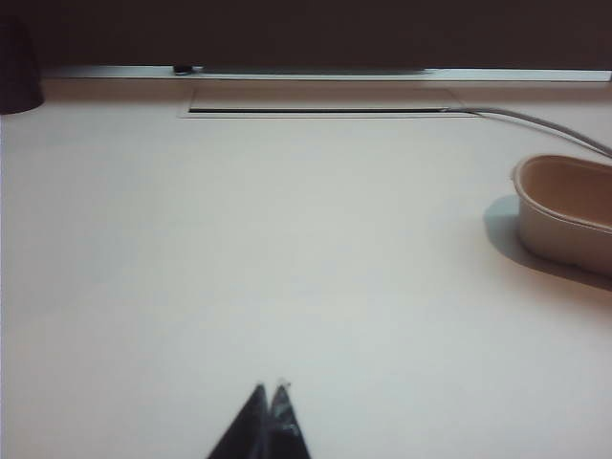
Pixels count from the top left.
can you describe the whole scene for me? the view looks across a smooth white surface that's mostly empty, with a tan, open-topped container partly cut off at the right edge. a grey cable runs in from the right toward a thin dark strip at the back, and a dark object sits in the top left corner. the background is dark, and the pointed dark tips of a gripper show at the bottom.
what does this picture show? a mostly bare white surface with a tan open container at the right, a thin grey cable behind it and a dark gripper tip poking in at the bottom.
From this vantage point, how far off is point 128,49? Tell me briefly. Depth: 63.1 centimetres.
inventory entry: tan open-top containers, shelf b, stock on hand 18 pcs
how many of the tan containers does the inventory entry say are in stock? the entry lists 18 pcs in stock.
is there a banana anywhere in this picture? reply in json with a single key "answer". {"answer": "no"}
